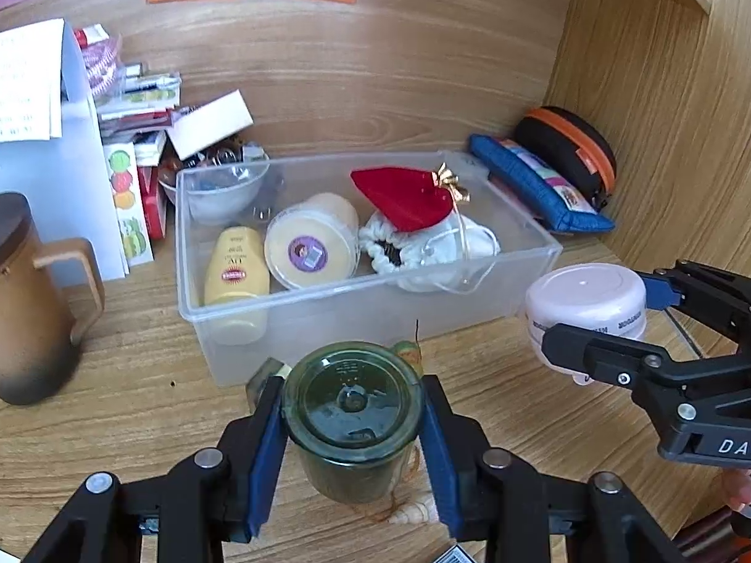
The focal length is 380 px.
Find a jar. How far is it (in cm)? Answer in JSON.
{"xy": [353, 399], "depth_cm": 10.3}
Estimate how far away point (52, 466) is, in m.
0.15
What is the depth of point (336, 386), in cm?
10.7
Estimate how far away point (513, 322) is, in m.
0.30
